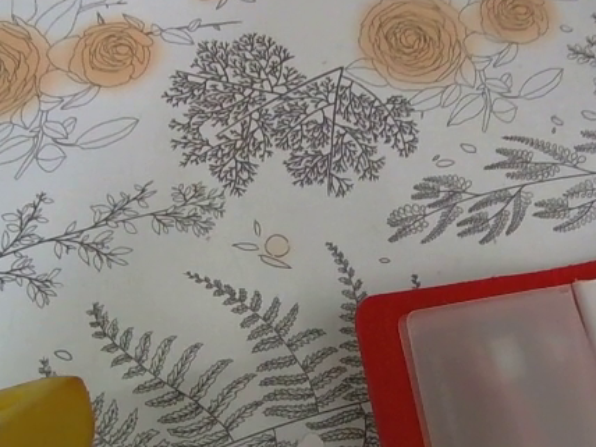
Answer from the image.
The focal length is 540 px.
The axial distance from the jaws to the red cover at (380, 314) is 5.7 centimetres.
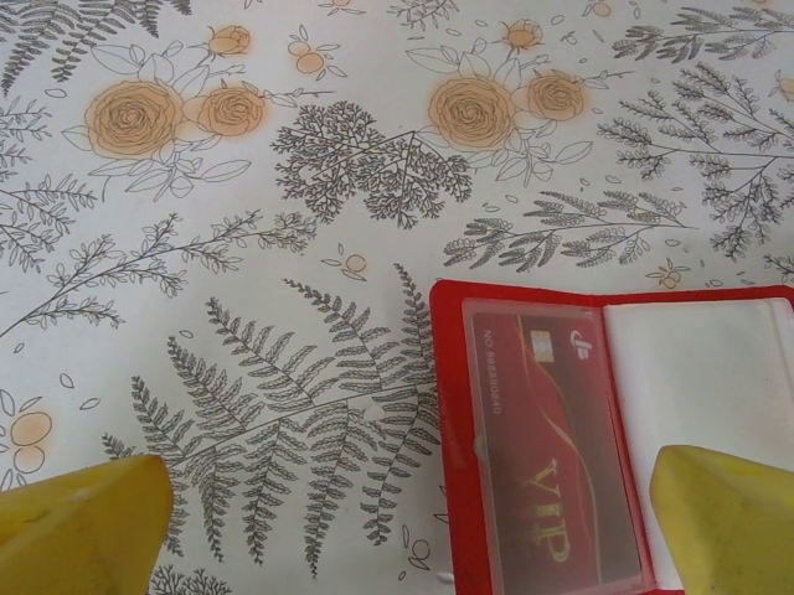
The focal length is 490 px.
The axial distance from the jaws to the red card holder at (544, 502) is 3.7 centimetres.
